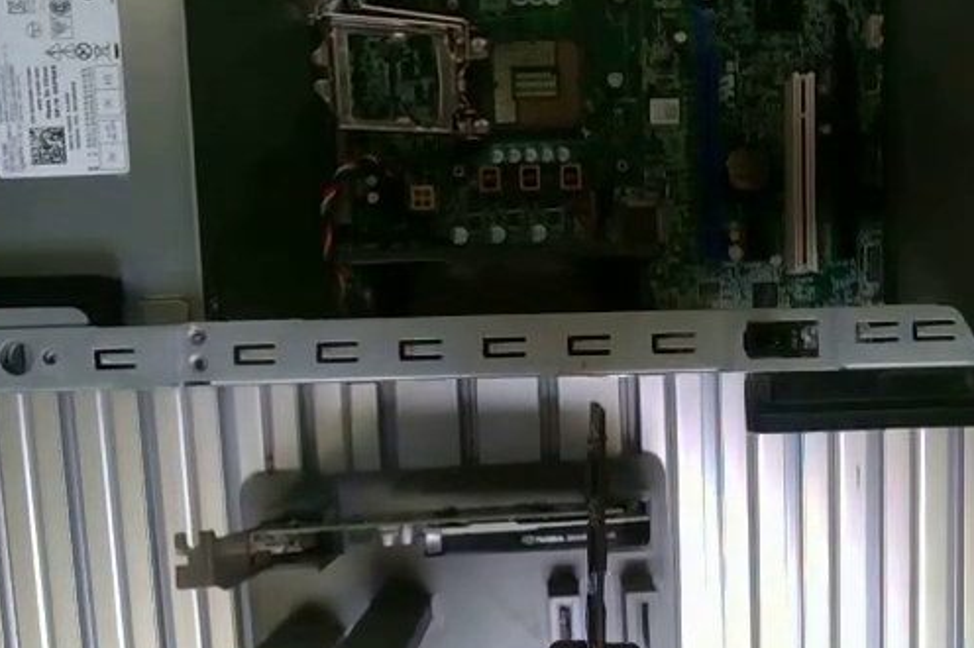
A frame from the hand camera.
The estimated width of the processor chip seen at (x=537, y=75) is 39 millimeters.
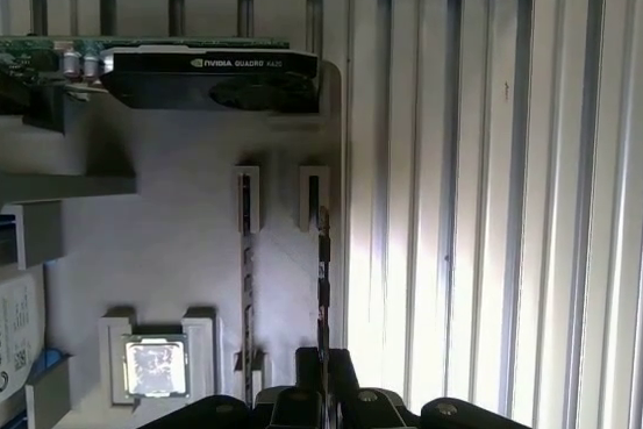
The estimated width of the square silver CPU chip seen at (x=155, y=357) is 35 millimeters.
